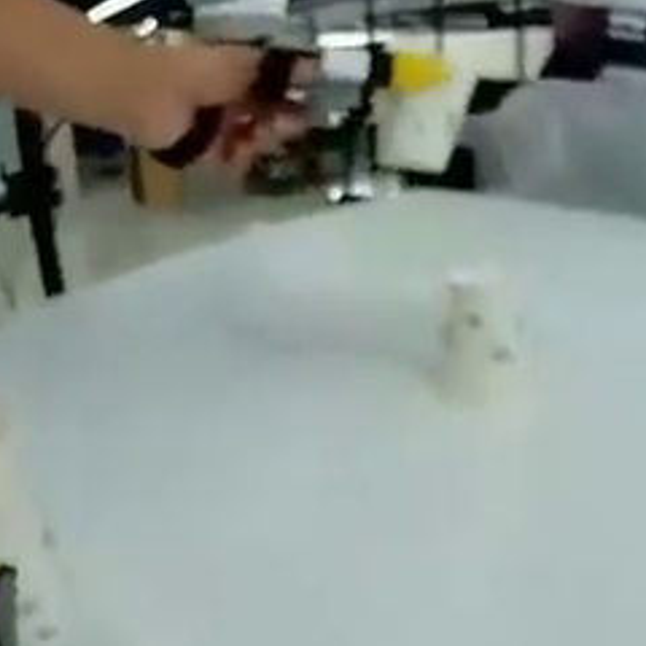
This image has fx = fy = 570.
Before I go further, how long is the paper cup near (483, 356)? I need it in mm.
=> 91 mm.
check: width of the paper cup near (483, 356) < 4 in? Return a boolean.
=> True
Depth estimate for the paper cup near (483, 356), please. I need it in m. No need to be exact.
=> 0.37 m.
